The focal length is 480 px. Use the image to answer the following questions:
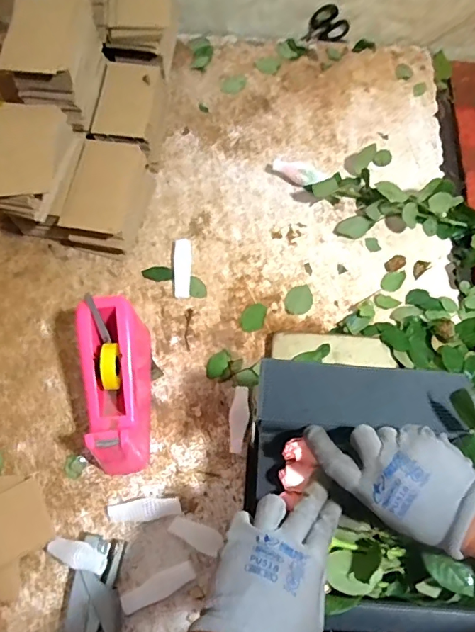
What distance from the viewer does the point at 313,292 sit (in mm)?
718

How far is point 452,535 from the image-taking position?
0.383 m

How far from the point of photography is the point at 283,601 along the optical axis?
346mm

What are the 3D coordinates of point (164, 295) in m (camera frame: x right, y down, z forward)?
(-0.106, -0.028, 0.706)

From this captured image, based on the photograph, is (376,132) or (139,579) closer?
(139,579)

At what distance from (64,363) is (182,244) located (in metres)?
0.243

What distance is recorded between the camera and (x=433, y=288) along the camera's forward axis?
28.22 inches

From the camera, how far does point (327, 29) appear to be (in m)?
0.886

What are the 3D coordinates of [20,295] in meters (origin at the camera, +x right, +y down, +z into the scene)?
(-0.312, -0.028, 0.701)

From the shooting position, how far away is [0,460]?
0.601 metres

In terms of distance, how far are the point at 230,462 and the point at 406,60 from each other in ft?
2.533

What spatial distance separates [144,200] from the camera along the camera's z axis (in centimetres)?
75.4

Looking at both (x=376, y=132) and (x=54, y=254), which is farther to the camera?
(x=376, y=132)

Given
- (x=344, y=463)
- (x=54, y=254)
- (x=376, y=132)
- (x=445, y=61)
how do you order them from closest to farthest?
1. (x=344, y=463)
2. (x=54, y=254)
3. (x=376, y=132)
4. (x=445, y=61)

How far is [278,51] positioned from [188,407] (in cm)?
66.2

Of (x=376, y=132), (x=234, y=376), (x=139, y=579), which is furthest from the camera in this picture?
(x=376, y=132)

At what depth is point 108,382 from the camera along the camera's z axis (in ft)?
1.863

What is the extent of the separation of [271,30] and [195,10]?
0.140m

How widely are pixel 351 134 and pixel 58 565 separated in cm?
77.3

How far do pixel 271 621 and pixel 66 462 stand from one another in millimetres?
363

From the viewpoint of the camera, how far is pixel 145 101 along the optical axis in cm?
75.1

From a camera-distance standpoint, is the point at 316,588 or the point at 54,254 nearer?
the point at 316,588

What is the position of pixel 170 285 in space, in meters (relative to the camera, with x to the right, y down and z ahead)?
(-0.098, -0.043, 0.712)
